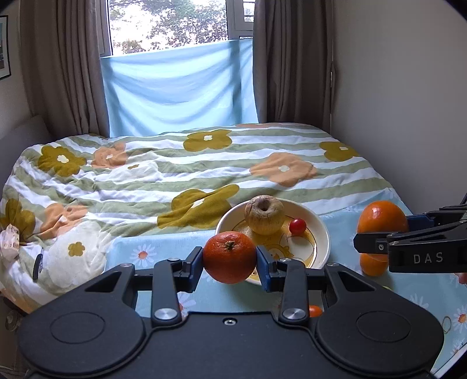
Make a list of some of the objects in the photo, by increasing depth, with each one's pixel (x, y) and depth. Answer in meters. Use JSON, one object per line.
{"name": "white plate", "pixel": [315, 256], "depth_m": 0.340}
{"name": "yellow wrinkled apple", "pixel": [265, 215], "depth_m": 0.357}
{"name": "red cherry tomato", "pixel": [297, 226], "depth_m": 0.377}
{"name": "floral bedspread", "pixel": [67, 199], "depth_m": 0.817}
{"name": "grey curtain", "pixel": [292, 40], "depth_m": 1.088}
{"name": "light blue cloth", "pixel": [210, 84], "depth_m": 1.386}

